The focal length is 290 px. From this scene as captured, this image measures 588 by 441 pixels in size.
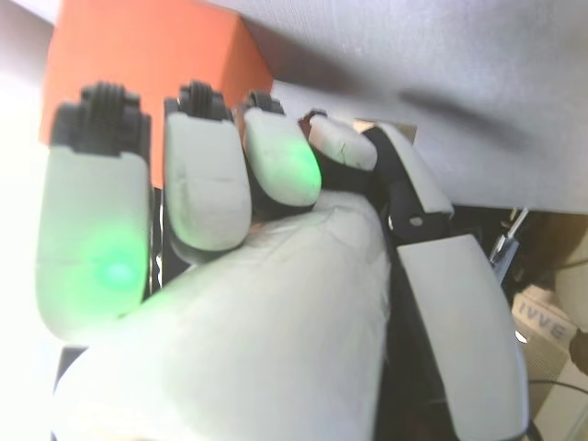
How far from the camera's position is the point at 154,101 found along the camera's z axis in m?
0.15

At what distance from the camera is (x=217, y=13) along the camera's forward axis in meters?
0.14
